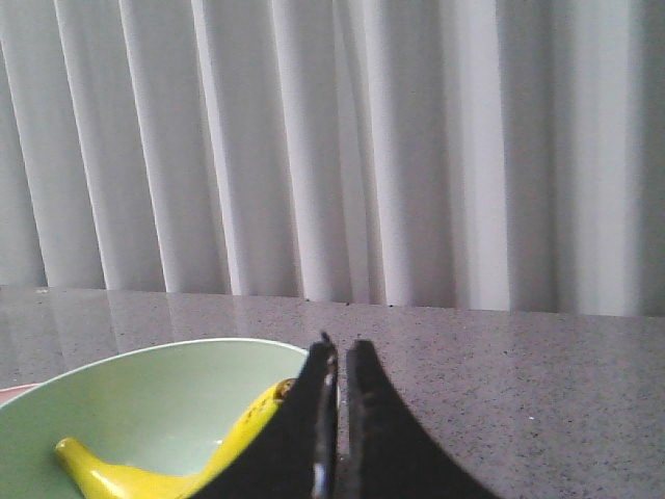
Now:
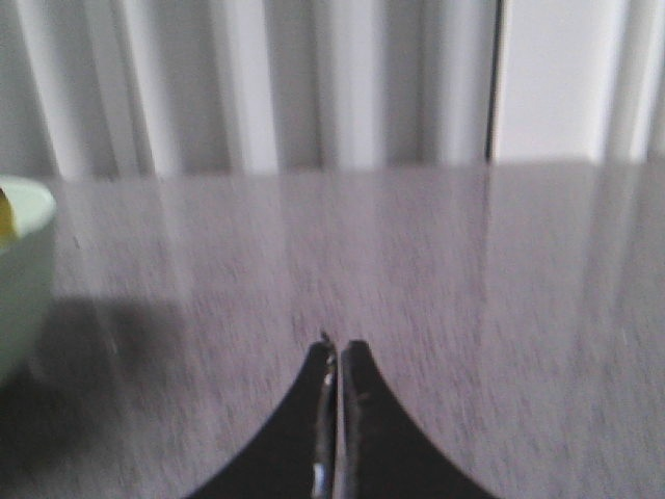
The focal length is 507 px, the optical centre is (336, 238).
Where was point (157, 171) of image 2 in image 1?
[388, 300]
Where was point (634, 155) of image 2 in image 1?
out of view
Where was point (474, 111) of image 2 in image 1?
out of view
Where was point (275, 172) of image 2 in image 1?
[507, 313]
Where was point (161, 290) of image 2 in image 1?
hidden
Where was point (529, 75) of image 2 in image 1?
out of view
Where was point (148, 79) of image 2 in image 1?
[390, 219]
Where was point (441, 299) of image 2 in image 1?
out of view
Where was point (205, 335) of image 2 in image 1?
out of view
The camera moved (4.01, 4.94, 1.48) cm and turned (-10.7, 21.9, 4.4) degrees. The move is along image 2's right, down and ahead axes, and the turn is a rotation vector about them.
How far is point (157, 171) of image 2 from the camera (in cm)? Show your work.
Same point in image 1: (388, 300)
Lens distortion: small
With the camera's turn undone = (388, 300) rotated by (10.7, -21.9, -4.4) degrees = (191, 208)
Parallax in y = 208 - 171 = 37 px
Pixels from centre = 208 - 238 = -30 px
Depth = (focal length * move down - pixels from centre * move ahead) / parallax = (507 * 4.94 - (-30) * 1.48) / 37 = (2504.58 - (-44.4)) / 37 = 2548.98 / 37 = 68.9 cm
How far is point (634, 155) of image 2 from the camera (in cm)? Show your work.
Same point in image 1: out of view, so can't triangulate
Depth by eye ~ 63.1 cm
